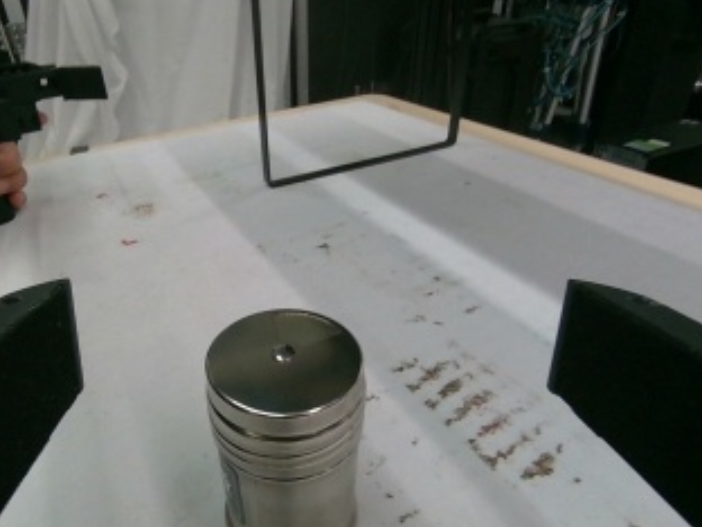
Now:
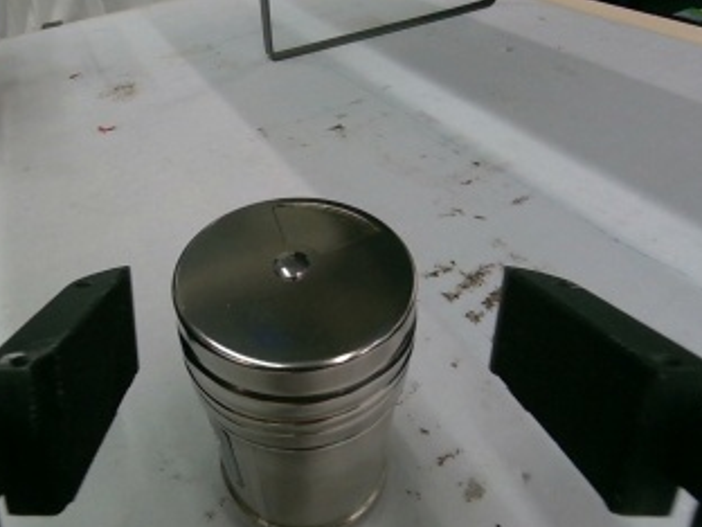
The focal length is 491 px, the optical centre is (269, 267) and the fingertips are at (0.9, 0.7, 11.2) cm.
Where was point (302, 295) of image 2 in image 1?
[289, 372]
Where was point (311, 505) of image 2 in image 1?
out of view
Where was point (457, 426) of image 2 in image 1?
[416, 492]
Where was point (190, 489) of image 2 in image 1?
out of view
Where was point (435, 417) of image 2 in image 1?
[398, 485]
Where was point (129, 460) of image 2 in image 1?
[149, 518]
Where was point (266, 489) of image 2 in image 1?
[263, 523]
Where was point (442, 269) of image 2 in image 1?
[406, 365]
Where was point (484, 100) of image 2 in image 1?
[445, 225]
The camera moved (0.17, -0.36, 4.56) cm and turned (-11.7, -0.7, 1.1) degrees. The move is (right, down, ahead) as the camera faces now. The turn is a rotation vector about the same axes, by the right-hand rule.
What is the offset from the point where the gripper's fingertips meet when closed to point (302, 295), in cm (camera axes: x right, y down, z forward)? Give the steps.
Match in image 1: (289, 372)
Lens distortion: small
Without the rotation = (289, 372) rotated by (11.7, 0.7, -1.1) degrees = (296, 270)
Parallax in y = 270 - 295 = -25 px
Pixels from centre = 270 - 267 = 3 px
Depth = (focal length × move down - pixels from centre × move ahead) / parallax = (491 × (-0.36) - 3 × 4.56) / (-25) = (-176.76 - 13.68) / (-25) = -190.44 / (-25) = 7.6 cm
Right of the camera = (x - centre x) × depth / focal length = (302 - 269) × 7.6 / 491 = 0.5 cm
Down from the camera = (y - centre y) × depth / focal length = (295 - 267) × 7.6 / 491 = 0.4 cm
Offset = (right, down, depth) - fingertips = (0.5, 0.4, 7.6) - (0.9, 0.7, 11.2) = (-0.4, -0.3, -3.6) cm
Would closing now pinch that exact spot? maybe
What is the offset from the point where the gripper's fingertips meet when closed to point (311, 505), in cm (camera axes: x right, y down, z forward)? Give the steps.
Match in image 1: out of view, so can't triangulate
Depth by eye ≈ 10.4 cm
Right of the camera = (x - centre x) × depth / focal length = (311 - 269) × 10.4 / 491 = 0.9 cm
Down from the camera = (y - centre y) × depth / focal length = (505 - 267) × 10.4 / 491 = 5.0 cm
Offset = (right, down, depth) - fingertips = (0.9, 5.0, 10.4) - (0.9, 0.7, 11.2) = (0.0, 4.3, -0.8) cm
Would closing now pinch that exact spot? no
